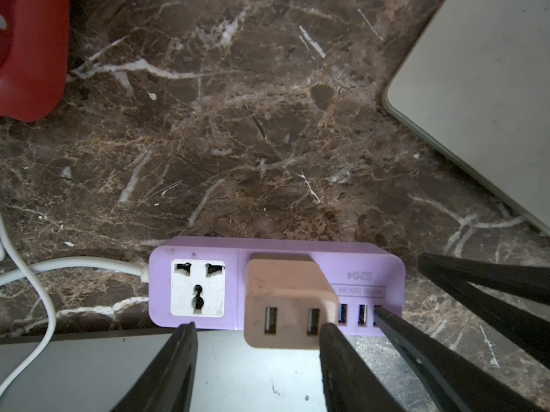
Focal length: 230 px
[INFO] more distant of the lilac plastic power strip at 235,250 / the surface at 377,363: the surface at 377,363
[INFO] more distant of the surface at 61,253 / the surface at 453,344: the surface at 453,344
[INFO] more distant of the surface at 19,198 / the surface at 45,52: the surface at 19,198
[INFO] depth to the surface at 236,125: 165 millimeters
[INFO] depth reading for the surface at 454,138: 164 millimeters
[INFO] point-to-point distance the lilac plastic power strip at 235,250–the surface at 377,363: 142 millimeters
